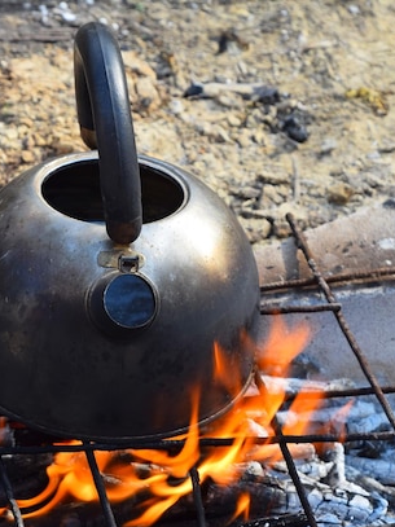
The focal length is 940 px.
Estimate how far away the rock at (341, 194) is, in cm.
328.5
